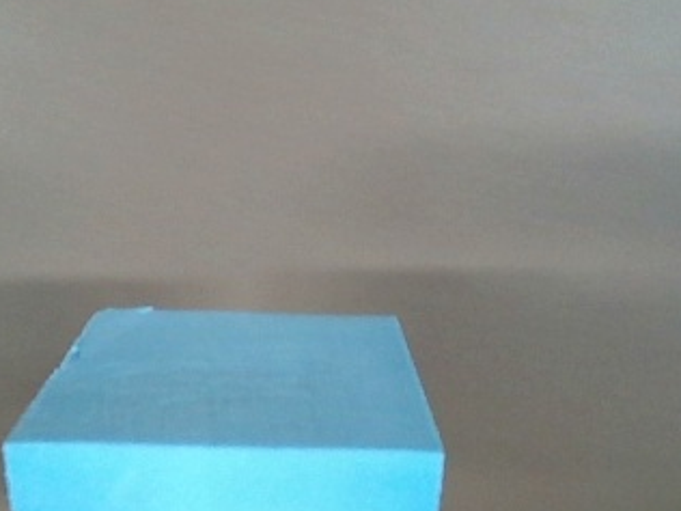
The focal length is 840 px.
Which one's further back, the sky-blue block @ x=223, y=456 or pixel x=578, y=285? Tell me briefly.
That's pixel x=578, y=285.
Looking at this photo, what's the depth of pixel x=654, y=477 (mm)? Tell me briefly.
Looks like 293 millimeters.
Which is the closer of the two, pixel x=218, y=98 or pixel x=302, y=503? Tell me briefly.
I'd say pixel x=302, y=503.
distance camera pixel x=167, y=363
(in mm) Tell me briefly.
I'd estimate 140 millimeters.
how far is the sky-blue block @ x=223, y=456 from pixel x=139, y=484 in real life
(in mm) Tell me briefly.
Estimated: 12 millimeters.
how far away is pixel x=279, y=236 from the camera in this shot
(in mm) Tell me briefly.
I'd say 266 millimeters.
